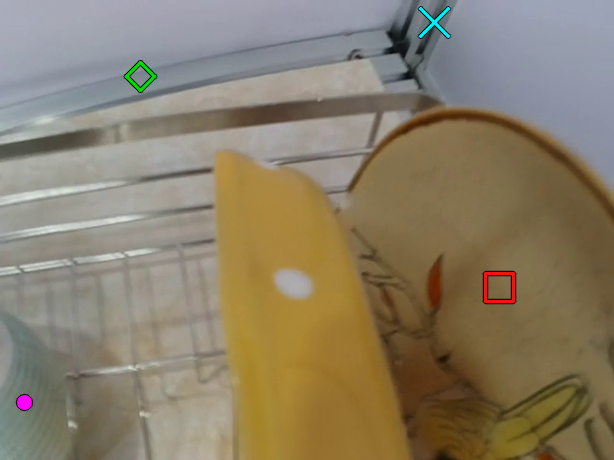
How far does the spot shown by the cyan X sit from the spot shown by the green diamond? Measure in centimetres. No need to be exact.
My estimate is 24 cm.
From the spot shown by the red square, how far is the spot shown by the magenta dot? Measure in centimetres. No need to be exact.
Straight line: 17 cm.
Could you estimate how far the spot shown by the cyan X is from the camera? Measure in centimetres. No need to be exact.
Its depth is about 38 cm.
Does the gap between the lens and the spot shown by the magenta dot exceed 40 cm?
no
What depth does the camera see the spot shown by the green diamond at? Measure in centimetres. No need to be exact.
35 cm.
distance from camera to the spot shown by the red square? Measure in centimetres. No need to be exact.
Estimated at 14 cm.
